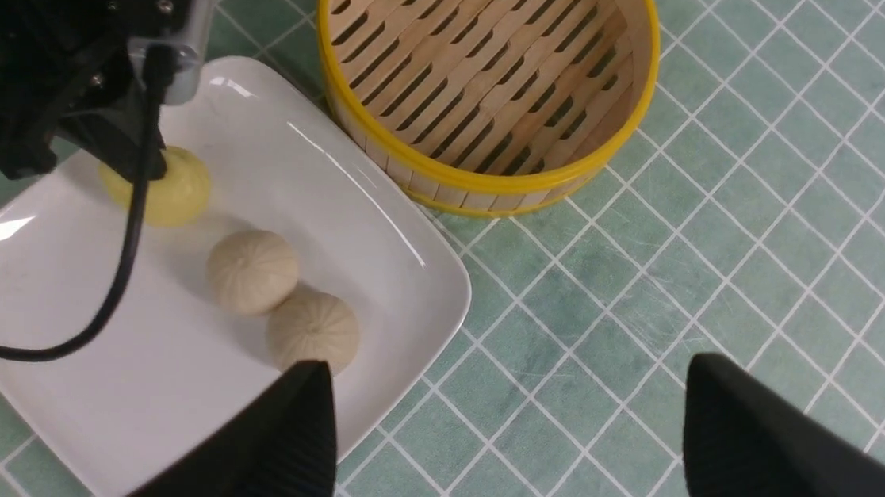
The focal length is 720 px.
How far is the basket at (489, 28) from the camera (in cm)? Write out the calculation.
True span: about 21.3 cm
Edges: (323, 70), (657, 70)
Apparent span = 657 - 323 = 334 px
Depth = focal length * true span / apparent span = 720 * 21.3 / 334 = 45.9 cm
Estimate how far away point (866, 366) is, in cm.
50.9
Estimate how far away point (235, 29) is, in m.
0.501
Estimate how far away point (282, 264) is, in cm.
42.4
